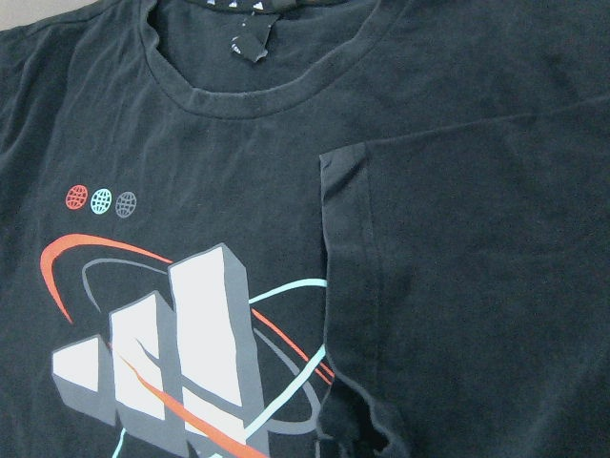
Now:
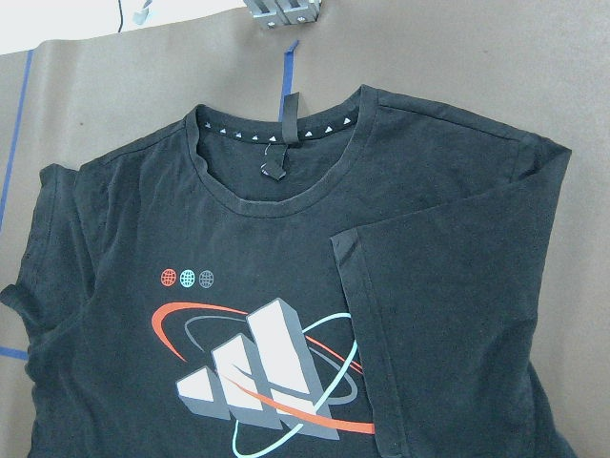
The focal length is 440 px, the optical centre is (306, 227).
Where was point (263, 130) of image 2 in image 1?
out of view
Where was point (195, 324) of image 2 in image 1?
[97, 270]
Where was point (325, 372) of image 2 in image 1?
[273, 375]
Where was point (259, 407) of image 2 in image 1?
[160, 415]
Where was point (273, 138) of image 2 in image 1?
[259, 5]
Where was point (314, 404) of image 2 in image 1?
[245, 425]
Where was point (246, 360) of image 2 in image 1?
[155, 334]
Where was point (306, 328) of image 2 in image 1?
[256, 297]
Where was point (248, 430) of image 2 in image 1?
[136, 449]
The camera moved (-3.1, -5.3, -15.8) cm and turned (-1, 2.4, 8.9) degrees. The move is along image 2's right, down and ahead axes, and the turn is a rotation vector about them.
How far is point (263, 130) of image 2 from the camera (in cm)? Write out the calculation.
In image 1: out of view, so can't triangulate
Estimated depth ≈ 44.3 cm
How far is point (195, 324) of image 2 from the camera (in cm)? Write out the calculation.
In image 1: (97, 270)
Lens distortion: small
Corrected for the turn = (97, 270) rotated by (1, -2.4, -8.9) degrees = (83, 297)
Parallax in x = 83 - 195 = -112 px
Pixels from centre = 83 - 306 = -223 px
Depth = (focal length × move right - pixels from centre × move ahead) / parallax = (440 × (-3.1) - (-223) × (-15.8)) / (-112) = (-1364 - 3523.4) / (-112) = -4887.4 / (-112) = 43.6 cm
